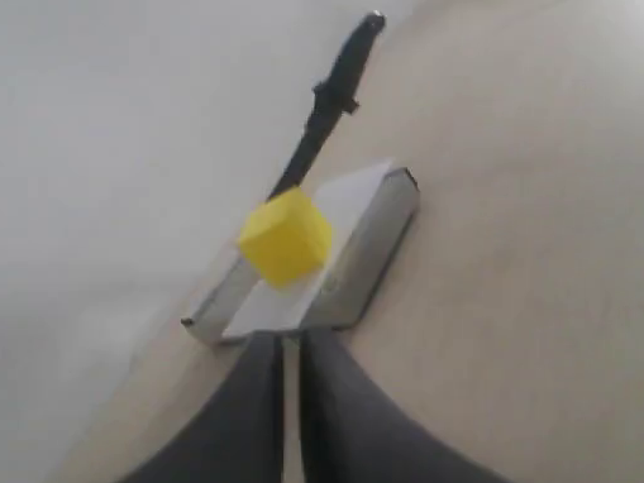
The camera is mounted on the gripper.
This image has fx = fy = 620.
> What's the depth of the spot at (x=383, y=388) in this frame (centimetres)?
43.8
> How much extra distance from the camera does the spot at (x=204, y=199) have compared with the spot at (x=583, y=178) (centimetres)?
38.2
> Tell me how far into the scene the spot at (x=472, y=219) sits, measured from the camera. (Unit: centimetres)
53.7
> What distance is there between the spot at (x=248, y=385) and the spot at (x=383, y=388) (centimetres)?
36.1
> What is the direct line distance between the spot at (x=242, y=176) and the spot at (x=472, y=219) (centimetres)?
46.5
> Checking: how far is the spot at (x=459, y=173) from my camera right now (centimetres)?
61.1
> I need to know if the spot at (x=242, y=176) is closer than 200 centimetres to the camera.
Yes.
